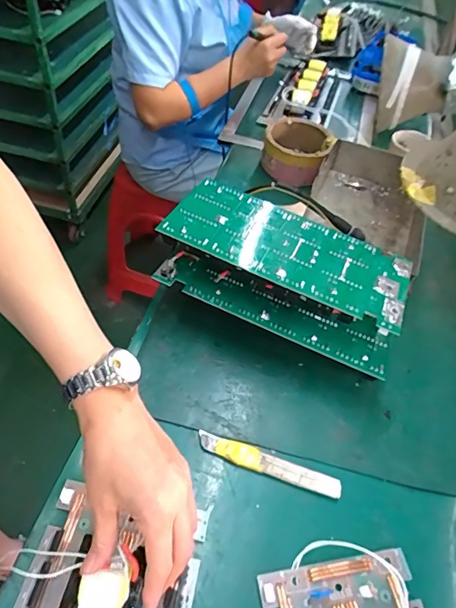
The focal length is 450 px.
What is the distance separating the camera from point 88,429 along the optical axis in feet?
1.05

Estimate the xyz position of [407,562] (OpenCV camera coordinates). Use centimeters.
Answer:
(16.8, 24.2, 42.1)

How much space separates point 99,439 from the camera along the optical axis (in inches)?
12.56

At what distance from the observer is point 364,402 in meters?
0.54

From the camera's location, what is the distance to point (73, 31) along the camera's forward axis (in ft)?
5.12

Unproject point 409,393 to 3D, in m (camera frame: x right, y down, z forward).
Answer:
(0.221, 0.109, 0.547)

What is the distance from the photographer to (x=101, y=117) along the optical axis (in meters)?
1.57

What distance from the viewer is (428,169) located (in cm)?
58.8

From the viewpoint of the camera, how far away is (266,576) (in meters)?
0.40

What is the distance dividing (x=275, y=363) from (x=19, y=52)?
4.194 feet

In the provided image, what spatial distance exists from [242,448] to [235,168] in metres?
0.56

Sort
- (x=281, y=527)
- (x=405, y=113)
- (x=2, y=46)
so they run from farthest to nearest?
(x=2, y=46) > (x=405, y=113) > (x=281, y=527)

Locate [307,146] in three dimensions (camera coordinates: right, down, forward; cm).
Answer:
(14.7, -29.3, 83.7)

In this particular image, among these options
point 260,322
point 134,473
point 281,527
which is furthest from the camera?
point 260,322

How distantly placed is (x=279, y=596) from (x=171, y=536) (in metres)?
0.14

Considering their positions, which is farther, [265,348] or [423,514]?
[265,348]

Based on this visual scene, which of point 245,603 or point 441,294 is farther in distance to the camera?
point 441,294

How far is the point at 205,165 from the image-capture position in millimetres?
1160

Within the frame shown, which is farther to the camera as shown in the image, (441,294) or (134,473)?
(441,294)

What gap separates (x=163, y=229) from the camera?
1.701ft

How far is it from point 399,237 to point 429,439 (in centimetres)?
33.6

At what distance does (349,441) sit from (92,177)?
1440 millimetres

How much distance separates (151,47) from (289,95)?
295 millimetres
